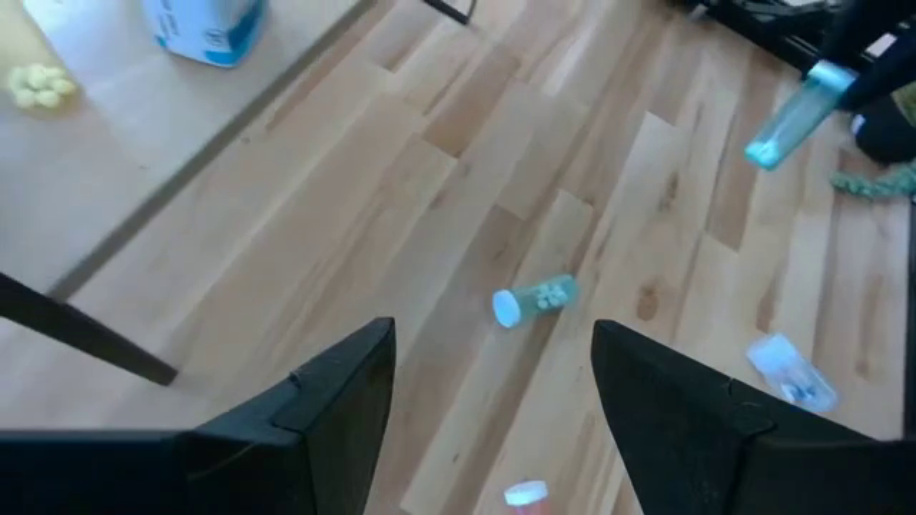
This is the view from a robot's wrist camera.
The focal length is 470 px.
the white cap at 507,309 ahead of fingertips along the gripper's pointing direction (cm) ... 20.5
left or right from the fingertips to the white cap at 507,309 ... right
